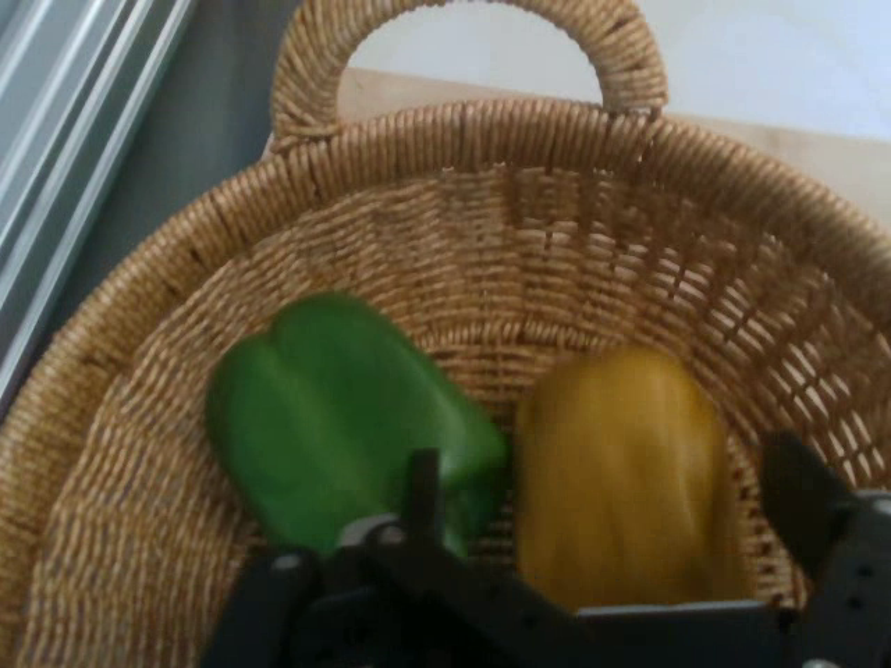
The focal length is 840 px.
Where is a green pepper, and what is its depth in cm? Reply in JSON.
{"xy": [336, 404], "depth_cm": 23.1}
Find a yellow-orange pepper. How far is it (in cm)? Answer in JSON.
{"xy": [627, 461], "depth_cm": 20.6}
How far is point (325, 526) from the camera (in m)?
0.220
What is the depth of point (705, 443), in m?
0.211
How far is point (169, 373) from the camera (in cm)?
25.8
